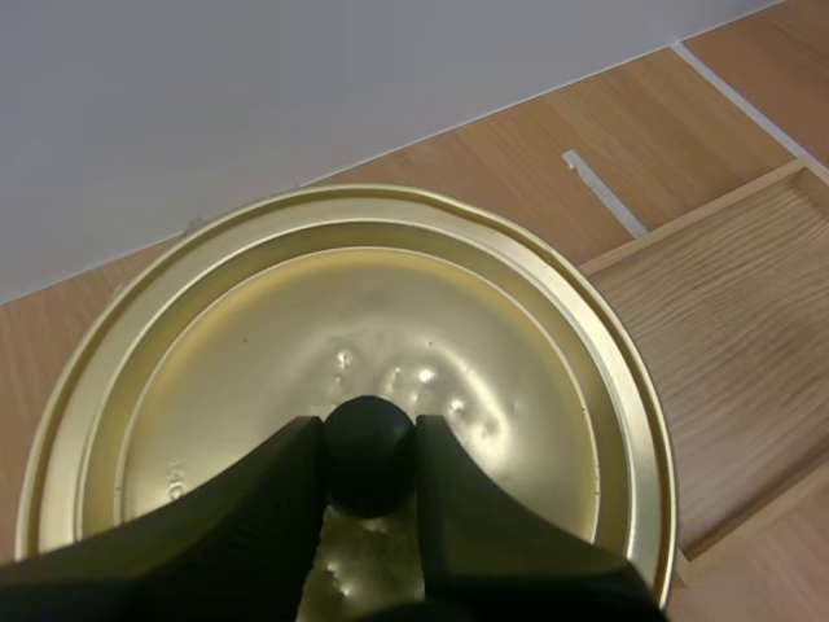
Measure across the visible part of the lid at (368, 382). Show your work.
Actual size ~ 15.8 cm
Edge pixels: (70, 361), (656, 404)
Size in pixels = sqrt((656 - 70)**2 + (404 - 361)**2) = 588 px
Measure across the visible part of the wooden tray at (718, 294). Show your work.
Actual size ~ 18.0 cm
Edge pixels: (699, 207), (793, 505)
Size in pixels = sqrt((793 - 699)**2 + (505 - 207)**2) = 312 px
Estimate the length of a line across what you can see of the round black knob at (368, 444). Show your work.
Actual size ~ 2.8 cm
Edge pixels: (367, 396), (371, 516)
Size in pixels = sqrt((371 - 367)**2 + (516 - 396)**2) = 120 px
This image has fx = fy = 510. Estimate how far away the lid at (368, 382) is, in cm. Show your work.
Distance = focal length * actual size / size in pixels = 510 * 15.8 / 588 = 13.7 cm
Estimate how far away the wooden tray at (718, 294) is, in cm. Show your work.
Distance = focal length * actual size / size in pixels = 510 * 18.0 / 312 = 29.4 cm
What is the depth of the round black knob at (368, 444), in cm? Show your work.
Distance = focal length * actual size / size in pixels = 510 * 2.8 / 120 = 11.9 cm
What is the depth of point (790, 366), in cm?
29.2
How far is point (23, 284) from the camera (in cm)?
29.0
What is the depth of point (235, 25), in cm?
22.6
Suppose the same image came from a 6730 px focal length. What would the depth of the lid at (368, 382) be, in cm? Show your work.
Distance = focal length * actual size / size in pixels = 6730 * 15.8 / 588 = 180.8 cm
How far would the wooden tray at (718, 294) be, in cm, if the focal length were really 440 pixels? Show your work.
Distance = focal length * actual size / size in pixels = 440 * 18.0 / 312 = 25.4 cm
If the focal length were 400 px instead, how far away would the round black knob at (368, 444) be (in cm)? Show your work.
Distance = focal length * actual size / size in pixels = 400 * 2.8 / 120 = 9.3 cm
